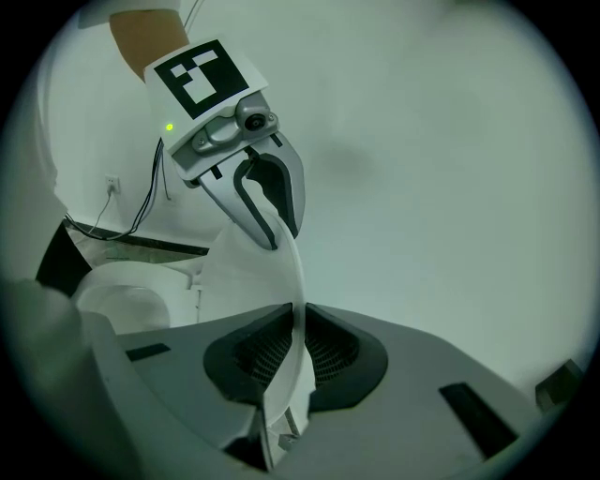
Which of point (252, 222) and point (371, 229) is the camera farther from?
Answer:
Point (371, 229)
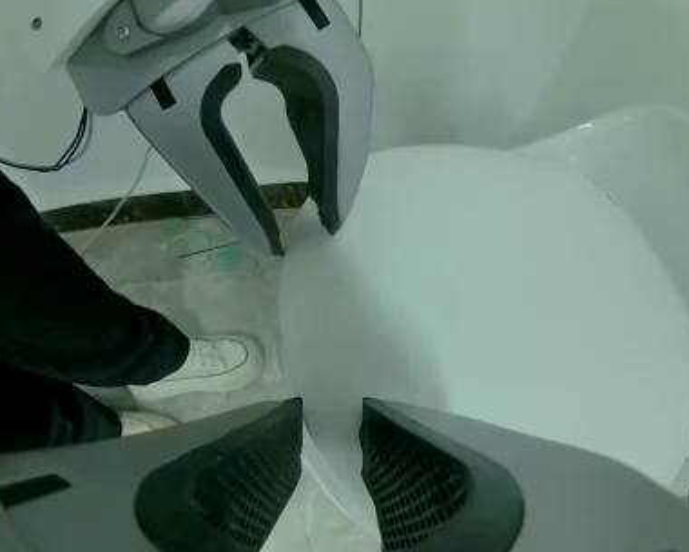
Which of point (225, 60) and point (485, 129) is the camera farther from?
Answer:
Point (485, 129)
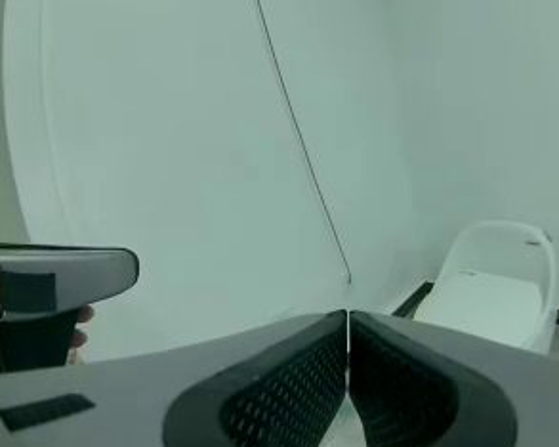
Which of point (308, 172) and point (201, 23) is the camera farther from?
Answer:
Point (308, 172)
